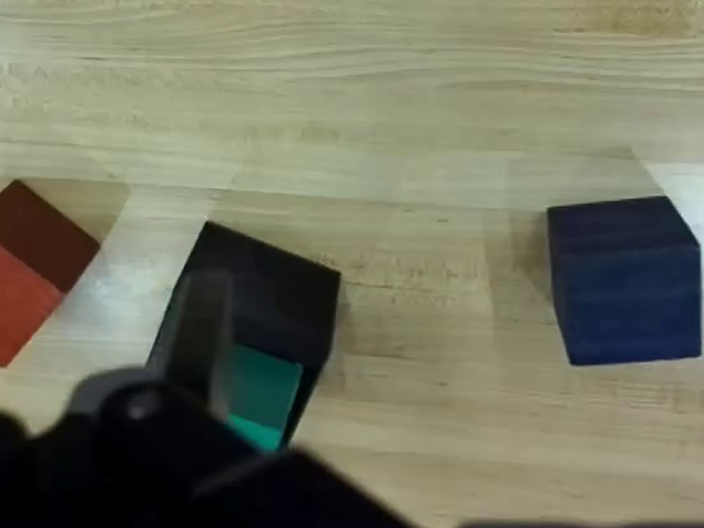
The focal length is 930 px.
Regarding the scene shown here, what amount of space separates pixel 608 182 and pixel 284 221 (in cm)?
14.1

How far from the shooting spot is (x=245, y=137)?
40.0cm

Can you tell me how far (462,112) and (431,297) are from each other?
88 mm

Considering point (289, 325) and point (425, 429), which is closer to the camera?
point (289, 325)

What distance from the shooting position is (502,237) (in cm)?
41.2

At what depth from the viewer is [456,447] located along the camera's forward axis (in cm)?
46.1

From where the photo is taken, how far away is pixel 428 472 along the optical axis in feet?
1.54

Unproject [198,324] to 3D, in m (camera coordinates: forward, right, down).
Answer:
(0.135, -0.022, 0.009)

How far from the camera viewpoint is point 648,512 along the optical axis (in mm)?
469

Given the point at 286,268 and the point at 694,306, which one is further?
the point at 286,268

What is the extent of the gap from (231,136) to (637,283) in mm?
178

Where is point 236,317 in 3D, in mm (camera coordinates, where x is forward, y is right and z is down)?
(361, -45, 21)

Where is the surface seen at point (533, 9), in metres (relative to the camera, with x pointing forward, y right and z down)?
(0.369, 0.072, -0.102)

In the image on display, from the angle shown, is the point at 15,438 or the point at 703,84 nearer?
the point at 15,438

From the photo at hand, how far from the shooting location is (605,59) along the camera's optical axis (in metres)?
0.38

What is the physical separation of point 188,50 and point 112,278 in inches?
4.66

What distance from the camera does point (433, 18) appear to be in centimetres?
37.3

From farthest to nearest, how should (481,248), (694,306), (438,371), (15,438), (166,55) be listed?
(438,371), (481,248), (166,55), (694,306), (15,438)

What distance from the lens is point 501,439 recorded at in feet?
1.50

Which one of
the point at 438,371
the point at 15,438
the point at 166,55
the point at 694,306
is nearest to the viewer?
the point at 15,438

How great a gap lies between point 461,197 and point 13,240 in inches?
7.52

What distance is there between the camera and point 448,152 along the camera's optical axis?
0.40m

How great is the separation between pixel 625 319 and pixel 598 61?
0.341ft
